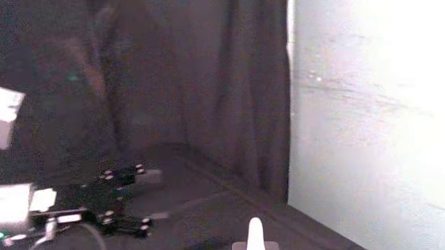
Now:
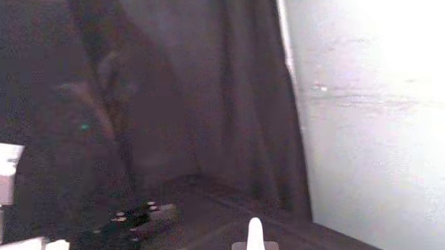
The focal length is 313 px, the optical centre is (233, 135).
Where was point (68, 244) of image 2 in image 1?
[55, 193]
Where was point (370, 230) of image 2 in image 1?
[339, 219]
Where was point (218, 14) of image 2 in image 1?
out of view
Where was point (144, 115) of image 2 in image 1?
[139, 77]
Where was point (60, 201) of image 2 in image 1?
[44, 150]
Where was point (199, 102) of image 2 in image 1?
[195, 73]
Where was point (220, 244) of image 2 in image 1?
[198, 213]
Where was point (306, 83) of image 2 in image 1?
[302, 70]
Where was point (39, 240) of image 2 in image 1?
[28, 186]
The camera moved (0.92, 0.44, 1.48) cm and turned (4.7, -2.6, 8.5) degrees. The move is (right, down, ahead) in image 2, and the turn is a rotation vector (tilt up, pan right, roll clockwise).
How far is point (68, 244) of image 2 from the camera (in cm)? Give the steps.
Same point in image 1: (55, 193)
Lens distortion: small
With the camera's turn undone = (55, 193) rotated by (-4.7, 2.6, -8.5) degrees = (82, 243)
Parallax in x = 82 - 68 = 14 px
Pixels from centre = 82 - 233 = -151 px
Depth = (focal length * move right - pixels from centre * move ahead) / parallax = (313 * 0.92 - (-151) * 1.48) / 14 = (287.96 - (-223.48)) / 14 = 511.44 / 14 = 36.5 cm
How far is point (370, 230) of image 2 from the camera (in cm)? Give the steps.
Same point in image 1: (339, 219)
Lens distortion: small
With the camera's turn undone = (339, 219) rotated by (-4.7, 2.6, -8.5) degrees = (372, 230)
Parallax in x = 372 - 370 = 2 px, too small to triangulate
Estimated depth ≈ 82.7 cm
